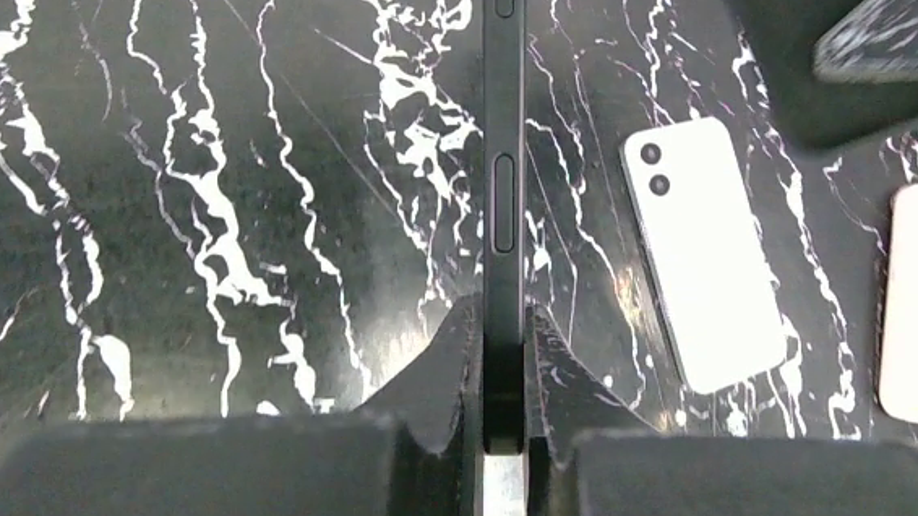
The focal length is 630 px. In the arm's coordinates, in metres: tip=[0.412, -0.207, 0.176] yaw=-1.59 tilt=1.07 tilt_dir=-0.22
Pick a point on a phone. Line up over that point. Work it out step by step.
Phone: at (707, 265)
Spot straight below the gripper: (394, 328)
Offset right in the picture ≈ 0.170 m
Offset up in the picture ≈ 0.037 m
Picture right, in the arm's axes = (cos(yaw), sin(yaw)) = (cos(-1.59), sin(-1.59)) = (-0.019, -1.000)
Picture up, in the arm's axes = (-sin(yaw), cos(yaw)) = (1.000, -0.019)
Move = offset right * picture right + offset up * picture up = 0.170 * (-0.019, -1.000) + 0.037 * (1.000, -0.019) = (0.034, -0.171) m
Goal = tip + move = (0.412, -0.207) + (0.034, -0.171) = (0.446, -0.378) m
Length of the move = sqrt(0.034^2 + (-0.171)^2) = 0.174 m
Already lined up (within 0.02 m)? 0.174 >= 0.02, so no
